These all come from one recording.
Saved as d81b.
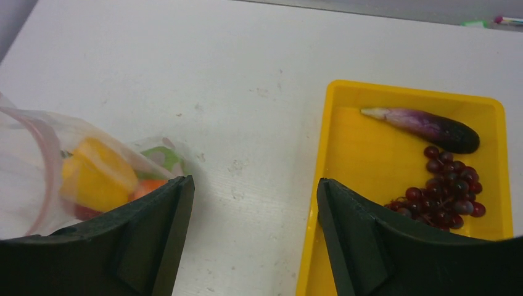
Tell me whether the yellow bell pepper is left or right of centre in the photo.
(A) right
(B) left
B
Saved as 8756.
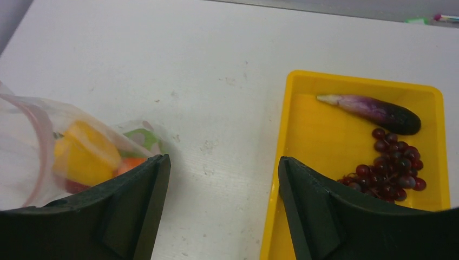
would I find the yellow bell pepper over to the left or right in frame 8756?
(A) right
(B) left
B
